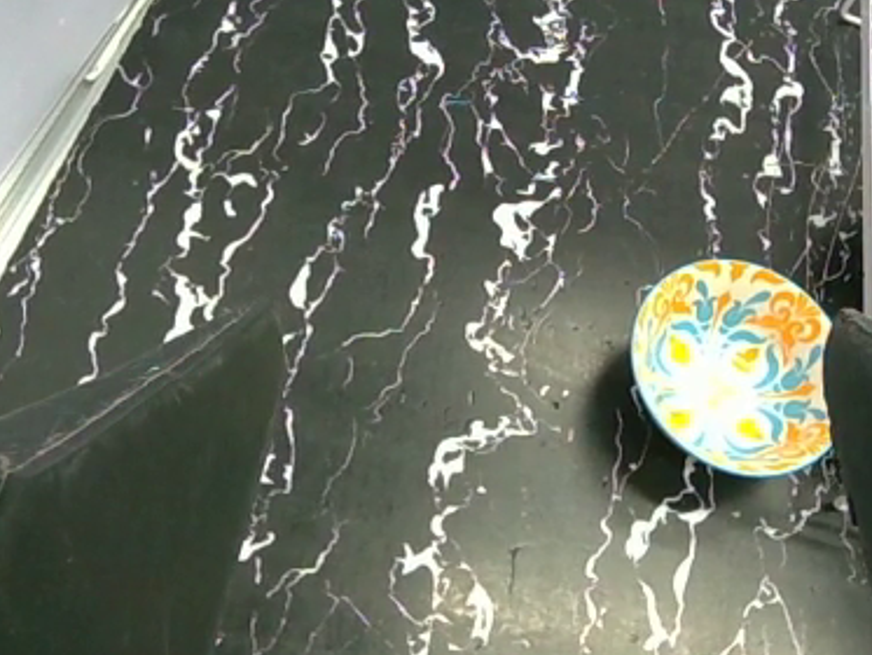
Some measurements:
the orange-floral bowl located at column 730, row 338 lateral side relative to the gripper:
right
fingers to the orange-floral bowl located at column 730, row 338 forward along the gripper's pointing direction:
8.0 in
